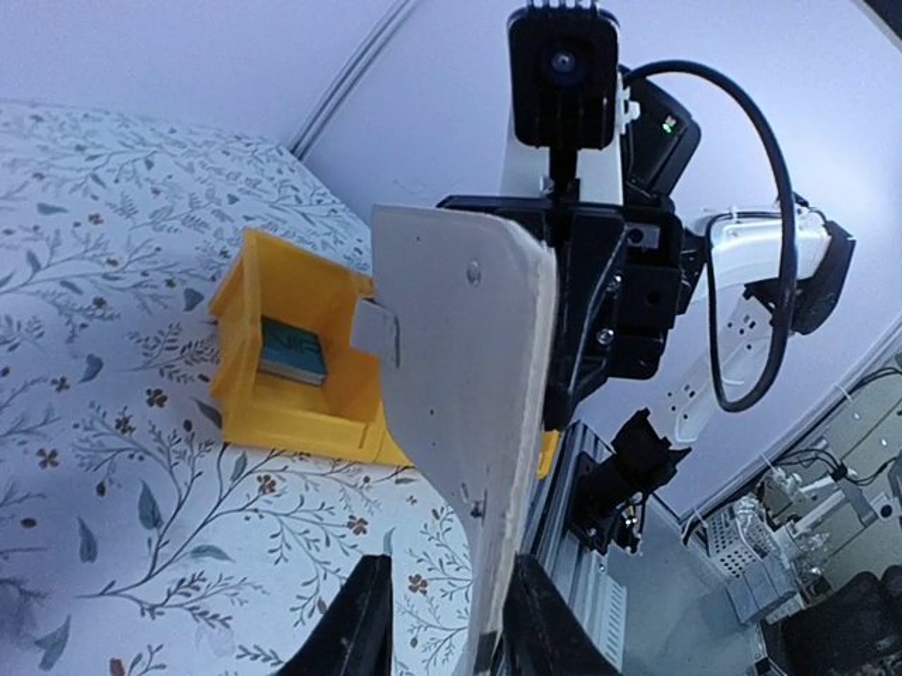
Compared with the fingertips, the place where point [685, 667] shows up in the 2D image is lower.
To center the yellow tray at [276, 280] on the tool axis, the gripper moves 0.148 m to the left and 0.044 m down.
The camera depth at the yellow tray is 0.396 m.
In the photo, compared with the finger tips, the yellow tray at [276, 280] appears higher.
